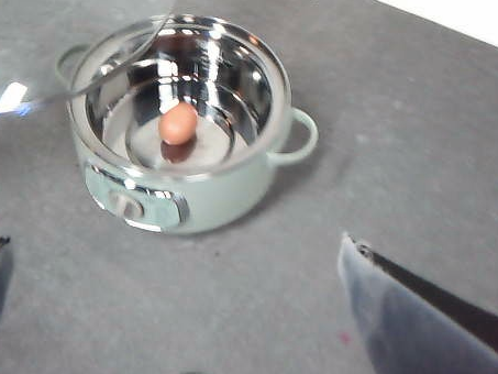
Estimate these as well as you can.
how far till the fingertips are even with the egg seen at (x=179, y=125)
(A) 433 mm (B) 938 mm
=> (A) 433 mm
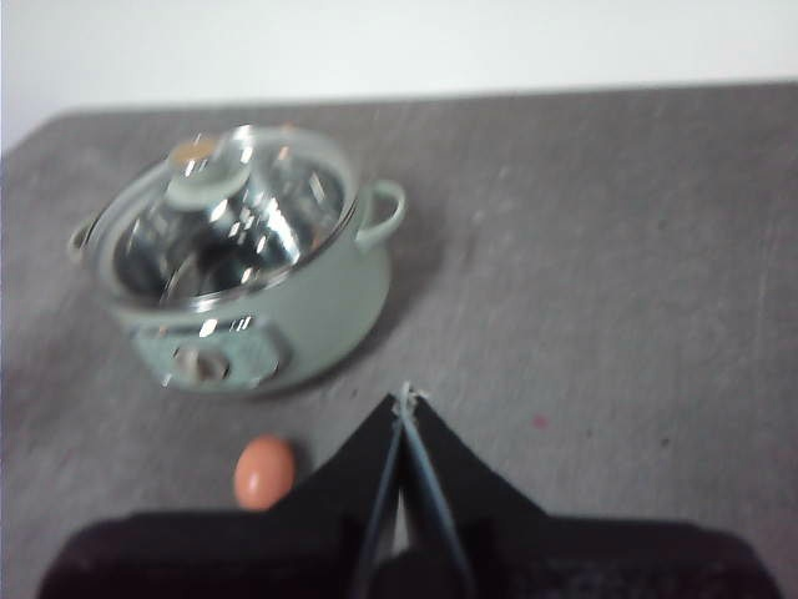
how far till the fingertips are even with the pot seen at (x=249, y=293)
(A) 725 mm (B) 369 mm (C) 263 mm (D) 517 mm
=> (C) 263 mm
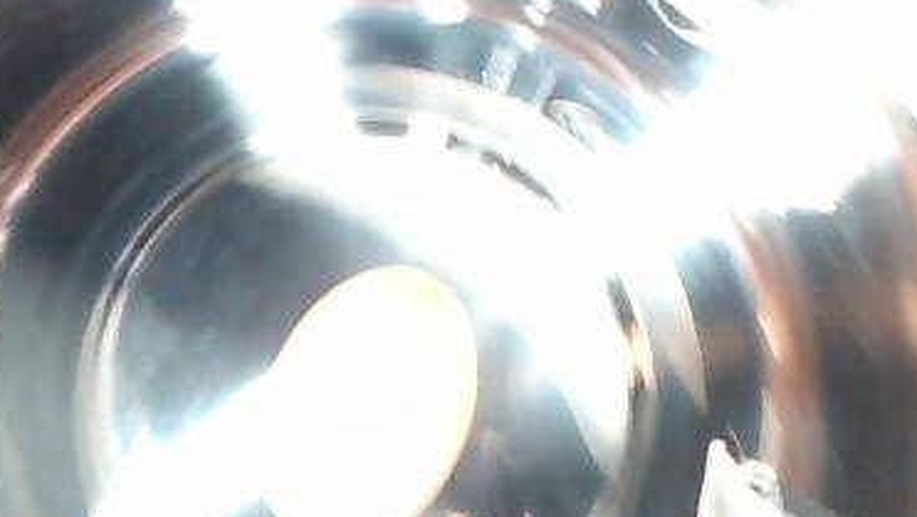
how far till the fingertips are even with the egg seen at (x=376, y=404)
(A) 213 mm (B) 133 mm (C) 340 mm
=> (B) 133 mm
